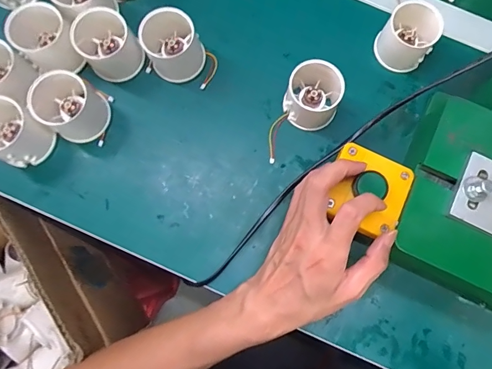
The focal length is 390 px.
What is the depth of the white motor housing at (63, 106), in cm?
37.1
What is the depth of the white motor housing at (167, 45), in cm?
39.2
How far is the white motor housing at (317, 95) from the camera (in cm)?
38.0
